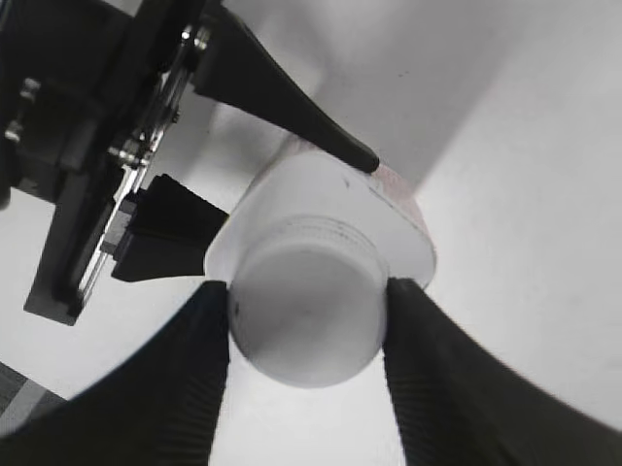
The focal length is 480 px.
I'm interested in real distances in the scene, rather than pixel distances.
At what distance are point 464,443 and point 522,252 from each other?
178 mm

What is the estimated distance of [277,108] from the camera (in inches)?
5.96

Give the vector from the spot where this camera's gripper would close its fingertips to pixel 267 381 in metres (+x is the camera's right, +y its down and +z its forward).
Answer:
(-0.025, 0.070, 0.153)

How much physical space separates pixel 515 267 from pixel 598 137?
68mm

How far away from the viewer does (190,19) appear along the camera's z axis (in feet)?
0.470

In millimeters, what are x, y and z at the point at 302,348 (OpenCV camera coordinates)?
(-2, 31, 112)

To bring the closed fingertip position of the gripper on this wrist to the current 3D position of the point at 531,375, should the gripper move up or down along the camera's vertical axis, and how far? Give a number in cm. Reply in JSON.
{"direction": "down", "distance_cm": 5.6}

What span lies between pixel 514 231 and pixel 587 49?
0.082 metres

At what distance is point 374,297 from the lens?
11.0 cm

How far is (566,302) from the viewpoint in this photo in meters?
0.230

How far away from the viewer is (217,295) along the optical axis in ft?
0.351

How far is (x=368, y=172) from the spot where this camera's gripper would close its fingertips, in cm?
6.0

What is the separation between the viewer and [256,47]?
0.141 m

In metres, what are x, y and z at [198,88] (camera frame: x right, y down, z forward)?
(-0.034, -0.038, 0.143)

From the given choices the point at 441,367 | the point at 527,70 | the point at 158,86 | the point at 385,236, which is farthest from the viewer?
the point at 527,70

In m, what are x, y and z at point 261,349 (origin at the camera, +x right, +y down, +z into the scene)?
(-0.012, 0.032, 0.113)

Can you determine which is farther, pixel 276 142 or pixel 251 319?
pixel 276 142

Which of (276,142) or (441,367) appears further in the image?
(276,142)

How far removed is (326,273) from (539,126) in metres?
0.148

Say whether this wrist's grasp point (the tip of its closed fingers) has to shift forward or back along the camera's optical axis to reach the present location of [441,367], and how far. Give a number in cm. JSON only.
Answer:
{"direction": "back", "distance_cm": 4.1}

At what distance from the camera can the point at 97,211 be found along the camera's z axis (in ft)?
0.534

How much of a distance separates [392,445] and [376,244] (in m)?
0.188

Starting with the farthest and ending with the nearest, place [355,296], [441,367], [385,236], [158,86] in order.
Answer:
1. [158,86]
2. [385,236]
3. [355,296]
4. [441,367]

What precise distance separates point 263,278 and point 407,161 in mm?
132

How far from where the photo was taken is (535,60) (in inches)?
7.94

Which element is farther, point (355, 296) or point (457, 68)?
point (457, 68)

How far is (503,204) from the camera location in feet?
0.727
